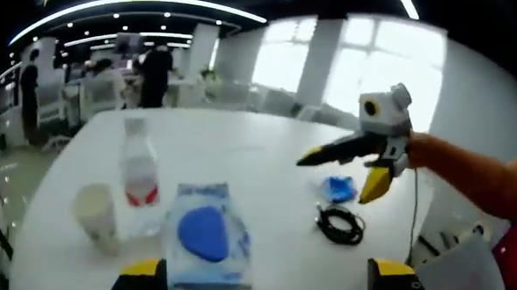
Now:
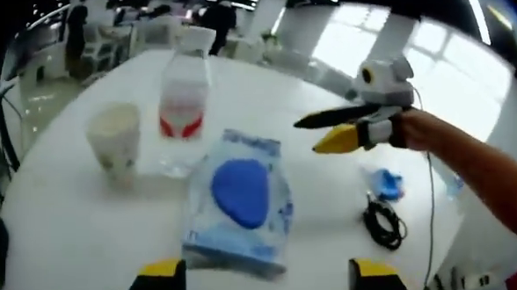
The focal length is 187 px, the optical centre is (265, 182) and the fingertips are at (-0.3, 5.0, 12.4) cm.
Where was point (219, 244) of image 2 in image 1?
[194, 279]
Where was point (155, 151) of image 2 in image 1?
[128, 219]
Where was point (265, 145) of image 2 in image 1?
[215, 190]
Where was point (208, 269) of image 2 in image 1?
out of view
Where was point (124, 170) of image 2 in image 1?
[109, 239]
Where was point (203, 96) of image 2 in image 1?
[154, 168]
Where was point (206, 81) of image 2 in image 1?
[153, 156]
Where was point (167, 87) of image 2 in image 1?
[127, 169]
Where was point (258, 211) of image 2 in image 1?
[220, 247]
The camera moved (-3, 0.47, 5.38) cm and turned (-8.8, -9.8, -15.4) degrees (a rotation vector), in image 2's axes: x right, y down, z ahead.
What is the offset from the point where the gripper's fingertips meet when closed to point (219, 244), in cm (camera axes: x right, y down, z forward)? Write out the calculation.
In image 1: (194, 279)
Lens distortion: too large to triangulate
Depth by eye ≈ 16.6 cm
Right of the camera ≈ -4.4 cm
Down from the camera ≈ 5.9 cm
Offset = (right, down, depth) − fingertips = (-4.4, 5.9, 16.6) − (-0.3, 5.0, 12.4) = (-4.1, 0.9, 4.2) cm
If I closed now, would that point be between the fingertips? no
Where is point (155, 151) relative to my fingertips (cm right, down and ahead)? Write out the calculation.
In image 1: (128, 219)
Lens distortion: too large to triangulate
Depth by eye ≈ 23.5 cm
Right of the camera ≈ -16.1 cm
Down from the camera ≈ -4.5 cm
Offset = (right, down, depth) − fingertips = (-16.1, -4.5, 23.5) − (-0.3, 5.0, 12.4) = (-15.8, -9.5, 11.1) cm
If I closed now, would that point be between the fingertips? no
